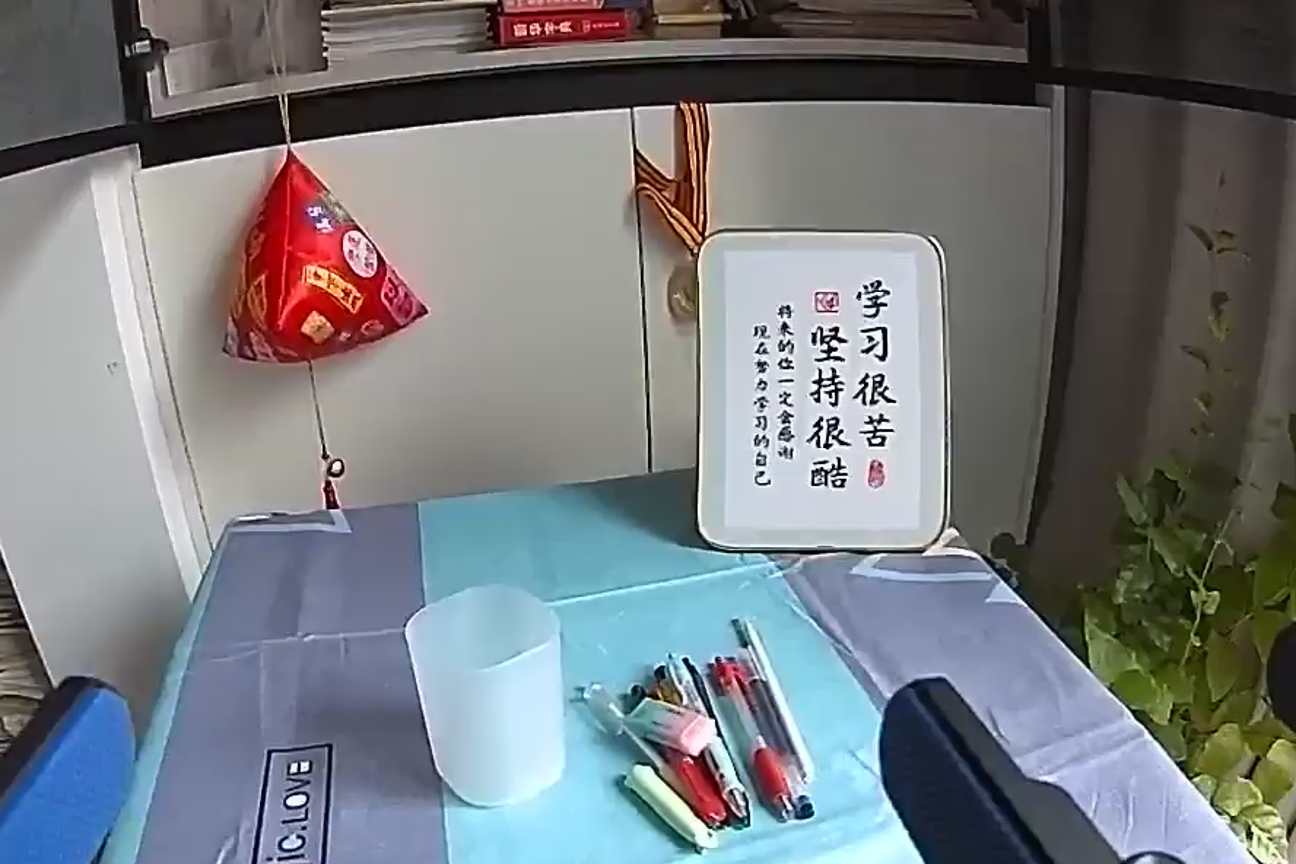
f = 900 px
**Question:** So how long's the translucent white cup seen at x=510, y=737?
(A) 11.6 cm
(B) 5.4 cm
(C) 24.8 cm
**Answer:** (A)

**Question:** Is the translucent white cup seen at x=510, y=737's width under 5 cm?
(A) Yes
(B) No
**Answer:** (B)

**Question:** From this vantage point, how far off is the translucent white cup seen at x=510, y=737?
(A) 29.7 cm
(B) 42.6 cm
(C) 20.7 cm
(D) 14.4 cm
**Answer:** (B)

